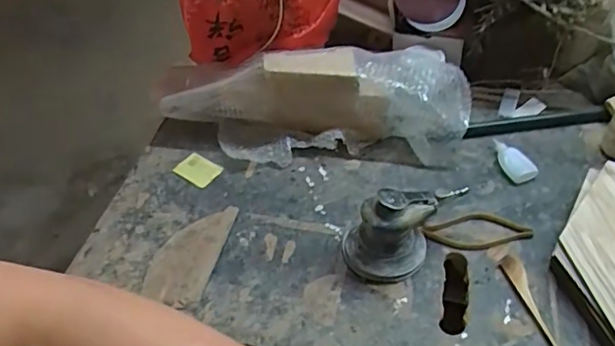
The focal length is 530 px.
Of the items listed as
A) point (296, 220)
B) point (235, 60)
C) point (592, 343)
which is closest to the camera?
point (592, 343)

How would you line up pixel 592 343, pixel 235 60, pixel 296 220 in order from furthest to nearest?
pixel 235 60 > pixel 296 220 > pixel 592 343

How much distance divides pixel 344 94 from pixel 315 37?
0.151 meters

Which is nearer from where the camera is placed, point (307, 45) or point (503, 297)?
point (503, 297)

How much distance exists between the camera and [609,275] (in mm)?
667

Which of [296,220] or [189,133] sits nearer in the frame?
[296,220]

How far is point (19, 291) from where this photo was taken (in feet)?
0.922

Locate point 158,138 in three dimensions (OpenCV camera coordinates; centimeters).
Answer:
(-27.8, -6.4, 99.7)

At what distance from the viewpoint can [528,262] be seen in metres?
0.741

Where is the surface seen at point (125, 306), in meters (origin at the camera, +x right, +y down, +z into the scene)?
(-0.101, 0.074, 0.297)

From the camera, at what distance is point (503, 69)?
99.0 cm

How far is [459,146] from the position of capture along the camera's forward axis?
906 millimetres

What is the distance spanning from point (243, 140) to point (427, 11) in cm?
40.7

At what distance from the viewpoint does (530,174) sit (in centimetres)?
85.2

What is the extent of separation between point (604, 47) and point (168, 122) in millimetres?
806

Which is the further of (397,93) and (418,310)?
(397,93)

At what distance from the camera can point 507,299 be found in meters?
0.708

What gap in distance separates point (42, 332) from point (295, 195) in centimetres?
61.4

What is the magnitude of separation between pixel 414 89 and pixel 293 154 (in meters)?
0.232

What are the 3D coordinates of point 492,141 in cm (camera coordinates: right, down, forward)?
(31.2, -5.3, 90.5)

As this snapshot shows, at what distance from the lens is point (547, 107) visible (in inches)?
38.06

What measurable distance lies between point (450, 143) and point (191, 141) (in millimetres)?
459

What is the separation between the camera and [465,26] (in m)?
0.949
